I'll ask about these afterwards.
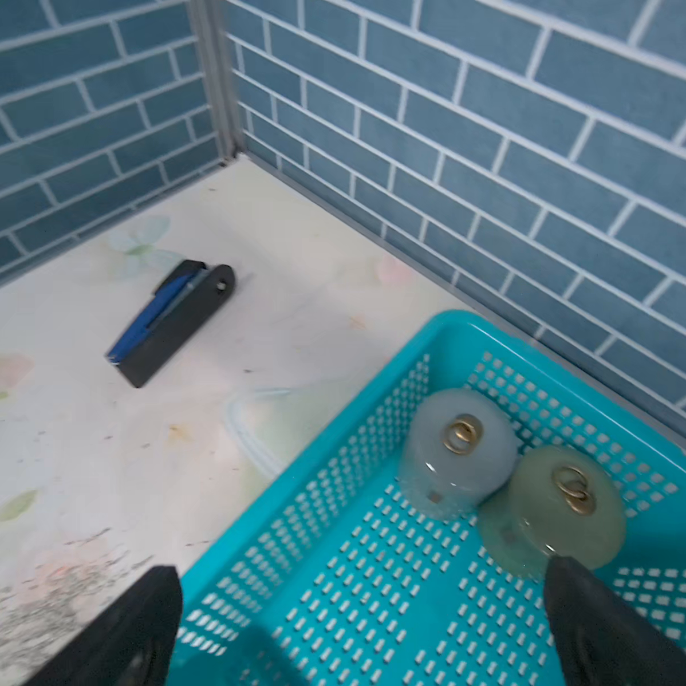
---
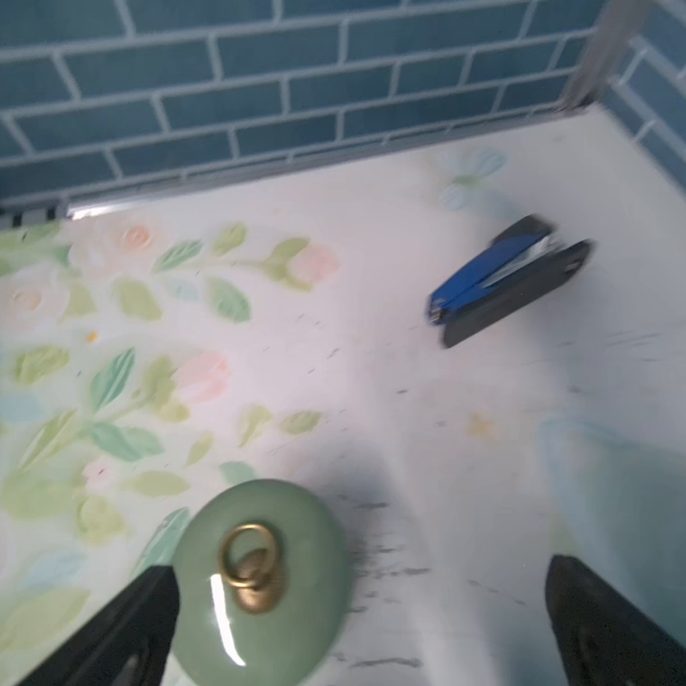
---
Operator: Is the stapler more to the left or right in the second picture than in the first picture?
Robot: Right.
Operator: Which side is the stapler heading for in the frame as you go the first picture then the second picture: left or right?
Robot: Right.
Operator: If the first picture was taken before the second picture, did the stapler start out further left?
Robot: Yes.
